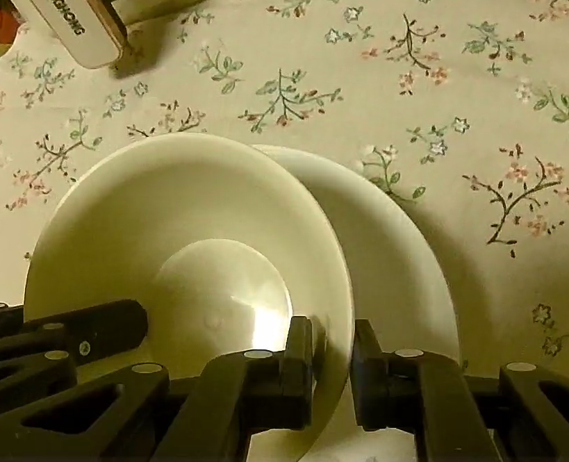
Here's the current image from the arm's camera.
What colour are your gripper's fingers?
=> Black
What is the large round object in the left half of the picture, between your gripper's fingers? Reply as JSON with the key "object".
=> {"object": "bowl"}
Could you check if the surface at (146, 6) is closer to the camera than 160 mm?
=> no
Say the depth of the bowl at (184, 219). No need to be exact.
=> around 176 mm
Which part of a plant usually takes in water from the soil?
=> The roots
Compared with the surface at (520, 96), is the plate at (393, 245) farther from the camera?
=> no
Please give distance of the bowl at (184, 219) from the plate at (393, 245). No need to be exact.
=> around 74 mm
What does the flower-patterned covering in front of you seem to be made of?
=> Fabric
